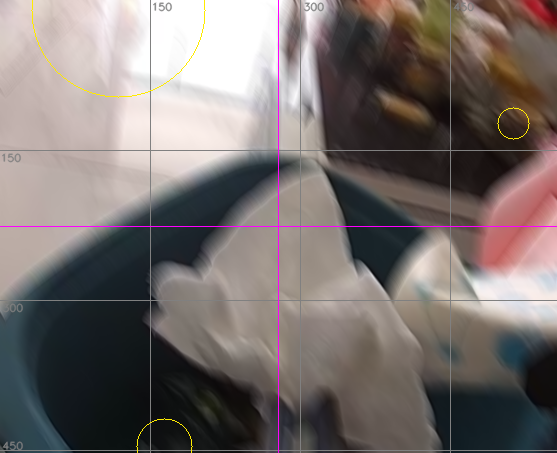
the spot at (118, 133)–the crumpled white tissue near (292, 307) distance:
1.31 m.
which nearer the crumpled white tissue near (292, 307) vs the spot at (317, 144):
The crumpled white tissue near (292, 307).
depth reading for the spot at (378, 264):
0.25 m.
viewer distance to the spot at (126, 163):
1.26 m.
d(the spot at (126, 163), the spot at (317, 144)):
0.64 m.
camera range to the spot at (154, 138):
1.37 m.
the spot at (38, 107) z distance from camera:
1.34 m.
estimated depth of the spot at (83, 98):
1.42 m.
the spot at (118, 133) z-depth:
1.34 m.
